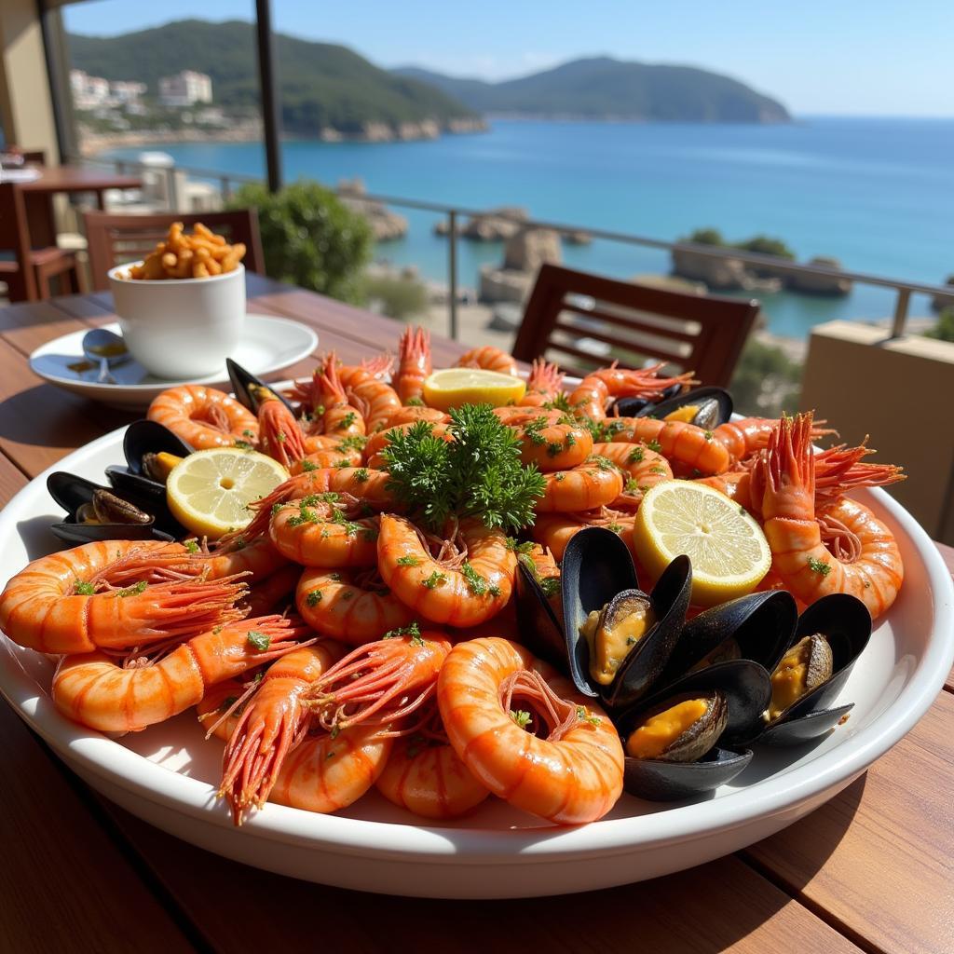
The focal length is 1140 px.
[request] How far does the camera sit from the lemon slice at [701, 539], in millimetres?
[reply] around 457 mm
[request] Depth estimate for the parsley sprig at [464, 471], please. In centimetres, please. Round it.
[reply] around 46 cm
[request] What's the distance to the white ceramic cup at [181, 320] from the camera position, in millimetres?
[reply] around 693 mm
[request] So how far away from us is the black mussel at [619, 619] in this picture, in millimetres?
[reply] around 414 mm
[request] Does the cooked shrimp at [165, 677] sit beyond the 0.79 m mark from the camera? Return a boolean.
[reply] false
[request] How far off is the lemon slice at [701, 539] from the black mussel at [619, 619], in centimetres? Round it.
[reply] around 6 cm
